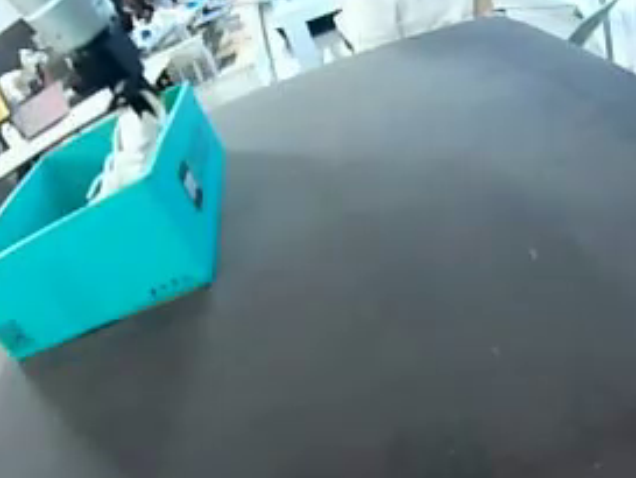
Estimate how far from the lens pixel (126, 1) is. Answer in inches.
203.0 inches.

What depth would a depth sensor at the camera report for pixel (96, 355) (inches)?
19.2 inches.

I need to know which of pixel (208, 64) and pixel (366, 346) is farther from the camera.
Pixel (208, 64).

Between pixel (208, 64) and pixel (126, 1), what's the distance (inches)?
145.4 inches.

